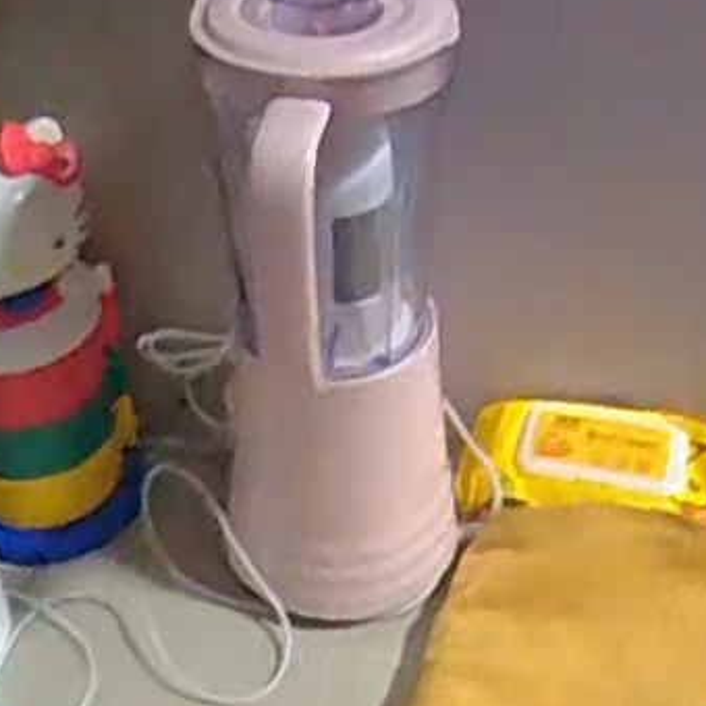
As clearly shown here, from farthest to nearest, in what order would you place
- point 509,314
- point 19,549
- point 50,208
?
point 509,314 → point 19,549 → point 50,208

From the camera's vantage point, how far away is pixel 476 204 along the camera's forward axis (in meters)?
0.781

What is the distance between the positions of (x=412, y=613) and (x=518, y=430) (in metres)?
0.136

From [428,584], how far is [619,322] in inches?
9.51

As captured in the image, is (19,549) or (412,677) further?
(19,549)

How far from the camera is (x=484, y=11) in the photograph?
71.4cm

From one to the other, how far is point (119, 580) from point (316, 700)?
13.5 centimetres

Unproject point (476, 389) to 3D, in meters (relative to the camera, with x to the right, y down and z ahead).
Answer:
(0.086, 0.025, 0.871)

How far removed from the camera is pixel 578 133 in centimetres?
75.8

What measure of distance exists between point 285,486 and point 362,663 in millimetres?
117

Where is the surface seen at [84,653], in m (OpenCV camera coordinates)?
(-0.149, 0.166, 0.714)

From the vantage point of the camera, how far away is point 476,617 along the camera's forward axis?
69.2cm

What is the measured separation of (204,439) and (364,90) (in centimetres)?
34.3

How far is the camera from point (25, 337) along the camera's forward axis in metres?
0.707

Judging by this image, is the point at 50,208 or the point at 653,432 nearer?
the point at 50,208

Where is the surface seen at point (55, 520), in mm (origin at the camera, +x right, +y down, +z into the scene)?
(-177, 99, 757)

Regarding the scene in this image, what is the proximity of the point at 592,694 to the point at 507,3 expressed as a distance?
1.253ft

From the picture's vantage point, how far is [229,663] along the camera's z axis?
0.710m

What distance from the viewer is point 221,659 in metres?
0.713

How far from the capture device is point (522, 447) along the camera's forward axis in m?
0.762

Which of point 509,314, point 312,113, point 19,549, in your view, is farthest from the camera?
point 509,314

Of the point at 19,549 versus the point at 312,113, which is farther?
the point at 19,549

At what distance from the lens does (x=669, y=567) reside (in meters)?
0.705
